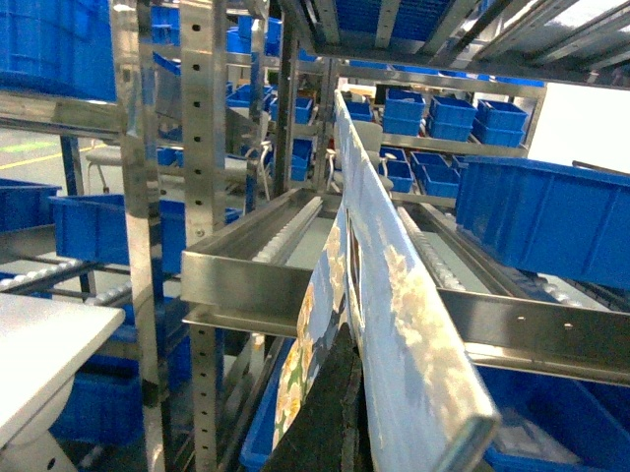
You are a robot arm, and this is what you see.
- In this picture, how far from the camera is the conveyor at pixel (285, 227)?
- Around 33.6 inches.
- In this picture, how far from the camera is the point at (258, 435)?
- Around 29.9 inches.
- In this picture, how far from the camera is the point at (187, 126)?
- Around 22.6 inches.
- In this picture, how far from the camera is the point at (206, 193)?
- Around 24.0 inches.
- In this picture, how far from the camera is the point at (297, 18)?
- Around 36.4 inches.
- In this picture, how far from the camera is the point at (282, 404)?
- Around 6.5 inches.
